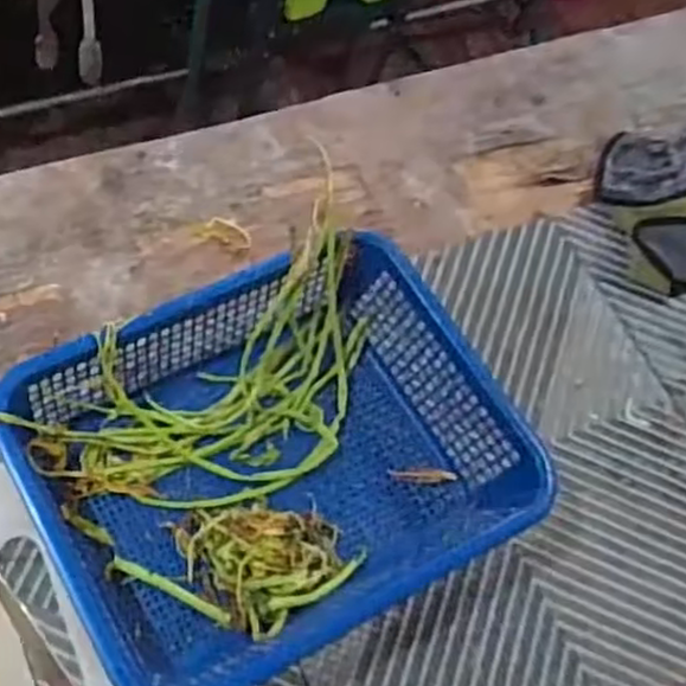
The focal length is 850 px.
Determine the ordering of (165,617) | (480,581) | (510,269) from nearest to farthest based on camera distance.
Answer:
(165,617), (480,581), (510,269)

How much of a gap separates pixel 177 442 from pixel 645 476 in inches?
15.08

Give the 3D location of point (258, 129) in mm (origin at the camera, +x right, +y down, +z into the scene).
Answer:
(-85, -200, 817)

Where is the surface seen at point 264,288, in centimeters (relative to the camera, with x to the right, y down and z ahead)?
(-6.4, -4.1, 65.7)

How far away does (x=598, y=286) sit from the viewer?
32.17 inches

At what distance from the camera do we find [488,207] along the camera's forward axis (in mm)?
840

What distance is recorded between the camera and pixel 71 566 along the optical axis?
1.881 feet

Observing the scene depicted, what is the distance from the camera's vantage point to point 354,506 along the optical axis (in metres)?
0.661

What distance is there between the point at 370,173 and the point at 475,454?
0.297 m

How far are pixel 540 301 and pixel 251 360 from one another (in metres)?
0.275

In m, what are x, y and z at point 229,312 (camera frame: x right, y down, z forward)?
(-0.091, -0.023, 0.656)

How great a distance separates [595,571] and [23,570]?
17.34 inches

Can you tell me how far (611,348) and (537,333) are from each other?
69 mm

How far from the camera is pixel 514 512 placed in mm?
651

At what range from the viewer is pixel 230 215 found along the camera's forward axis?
76.9 cm

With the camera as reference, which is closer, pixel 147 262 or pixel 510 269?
pixel 147 262

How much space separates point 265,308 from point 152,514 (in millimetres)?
182

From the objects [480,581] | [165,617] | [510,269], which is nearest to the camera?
[165,617]

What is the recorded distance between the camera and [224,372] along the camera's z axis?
0.674 meters

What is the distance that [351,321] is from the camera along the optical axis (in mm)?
727

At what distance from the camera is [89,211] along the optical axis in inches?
28.65

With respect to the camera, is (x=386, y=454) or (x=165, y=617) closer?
(x=165, y=617)
